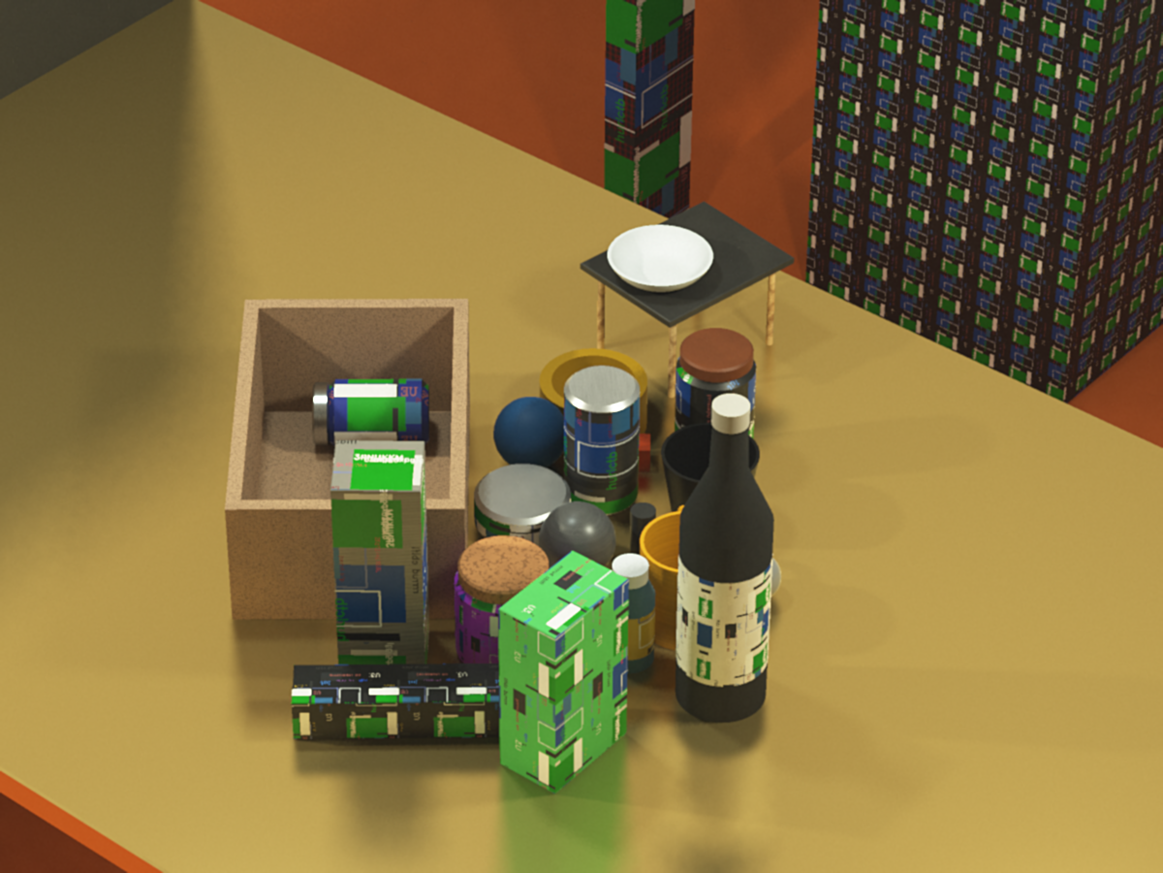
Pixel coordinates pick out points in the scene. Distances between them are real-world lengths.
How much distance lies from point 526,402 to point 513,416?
1.9 centimetres

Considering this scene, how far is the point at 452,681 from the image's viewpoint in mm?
3146

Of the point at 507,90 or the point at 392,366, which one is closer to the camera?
the point at 392,366

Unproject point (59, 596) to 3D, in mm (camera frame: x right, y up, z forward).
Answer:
(-449, -137, 3292)

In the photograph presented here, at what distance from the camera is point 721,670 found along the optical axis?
313.3 centimetres

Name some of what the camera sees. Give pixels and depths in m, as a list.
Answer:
- bowl (660, 257): 3.520 m
- jar (370, 410): 3.412 m

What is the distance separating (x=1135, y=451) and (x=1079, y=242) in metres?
1.190

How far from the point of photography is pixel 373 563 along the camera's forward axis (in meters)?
3.127

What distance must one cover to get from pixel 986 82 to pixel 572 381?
140.3 cm

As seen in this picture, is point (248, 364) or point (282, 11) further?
point (282, 11)

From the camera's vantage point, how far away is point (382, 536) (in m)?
3.110

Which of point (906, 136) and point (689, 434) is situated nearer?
point (689, 434)

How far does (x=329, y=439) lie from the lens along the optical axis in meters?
3.429

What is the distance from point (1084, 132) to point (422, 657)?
1.619 meters

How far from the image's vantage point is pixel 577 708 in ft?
10.076

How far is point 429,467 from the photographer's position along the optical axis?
3432 mm

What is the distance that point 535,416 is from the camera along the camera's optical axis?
3392 mm

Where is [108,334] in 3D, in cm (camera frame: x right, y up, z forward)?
(-44.4, 9.6, 359.3)
